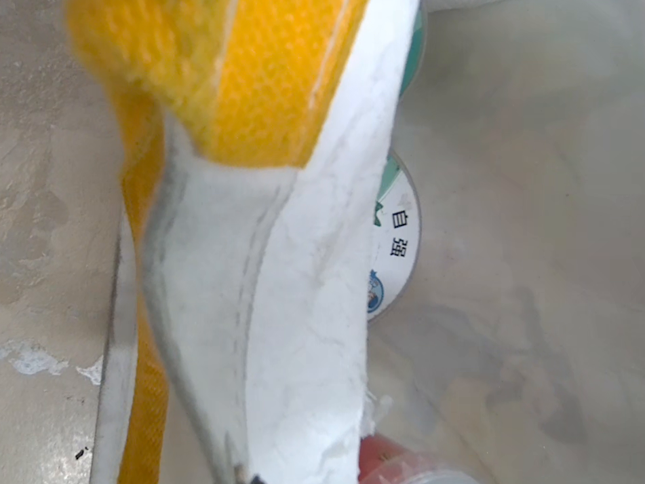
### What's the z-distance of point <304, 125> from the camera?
7.6 centimeters

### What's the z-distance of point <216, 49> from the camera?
5.9 centimeters

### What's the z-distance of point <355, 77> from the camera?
8.7 centimeters

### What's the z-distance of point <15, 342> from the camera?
20.9 centimeters

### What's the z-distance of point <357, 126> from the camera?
9.1 centimeters

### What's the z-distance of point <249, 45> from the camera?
6.2 centimeters

